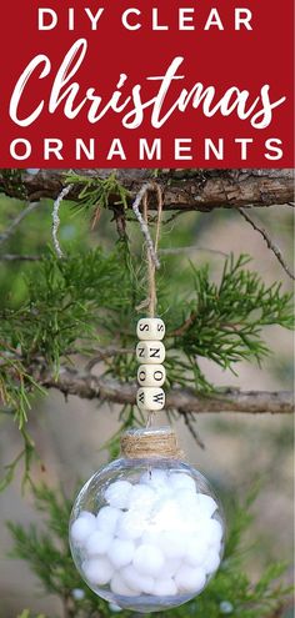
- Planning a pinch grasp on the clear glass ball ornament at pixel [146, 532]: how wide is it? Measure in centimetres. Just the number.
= 7.7
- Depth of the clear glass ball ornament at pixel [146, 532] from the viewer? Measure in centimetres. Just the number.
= 81.4
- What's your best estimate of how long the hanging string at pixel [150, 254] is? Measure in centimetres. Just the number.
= 12.7
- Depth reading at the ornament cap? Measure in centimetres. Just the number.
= 84.5
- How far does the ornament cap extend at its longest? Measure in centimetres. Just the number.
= 2.9
